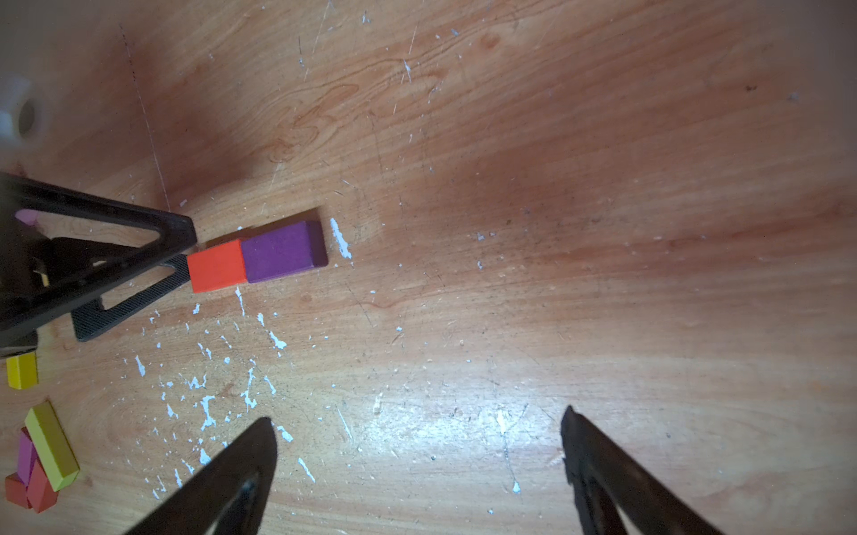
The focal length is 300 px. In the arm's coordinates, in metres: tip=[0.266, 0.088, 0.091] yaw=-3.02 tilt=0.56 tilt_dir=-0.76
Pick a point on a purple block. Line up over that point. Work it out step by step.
Purple block: pixel (287, 251)
Where the gripper would land: (473, 353)
Error right in the picture ~ -0.121 m
Error up in the picture ~ 0.052 m
Picture right, in the arm's axes = (cos(yaw), sin(yaw)) = (cos(-3.02), sin(-3.02)) = (-0.993, -0.121)
Picture up, in the arm's axes = (-sin(yaw), cos(yaw)) = (0.121, -0.993)
Move = error right * picture right + error up * picture up = -0.121 * (-0.993, -0.121) + 0.052 * (0.121, -0.993) = (0.126, -0.037) m
Goal = tip + move = (0.266, 0.088) + (0.126, -0.037) = (0.392, 0.051) m
Length of the move = sqrt(0.126**2 + (-0.037)**2) = 0.131 m
Lined up before moving (within 0.02 m)? 0.131 >= 0.02, so no
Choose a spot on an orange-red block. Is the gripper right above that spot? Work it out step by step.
Orange-red block: pixel (215, 266)
Where the gripper would land: (473, 353)
Error right in the picture ~ -0.189 m
Error up in the picture ~ 0.041 m
Picture right, in the arm's axes = (cos(yaw), sin(yaw)) = (cos(-3.02), sin(-3.02)) = (-0.993, -0.121)
Picture up, in the arm's axes = (-sin(yaw), cos(yaw)) = (0.121, -0.993)
Move = error right * picture right + error up * picture up = -0.189 * (-0.993, -0.121) + 0.041 * (0.121, -0.993) = (0.193, -0.018) m
Goal = tip + move = (0.266, 0.088) + (0.193, -0.018) = (0.459, 0.070) m
Length of the move = sqrt(0.193**2 + (-0.018)**2) = 0.194 m
Lined up (within 0.02 m)? 0.194 >= 0.02, so no
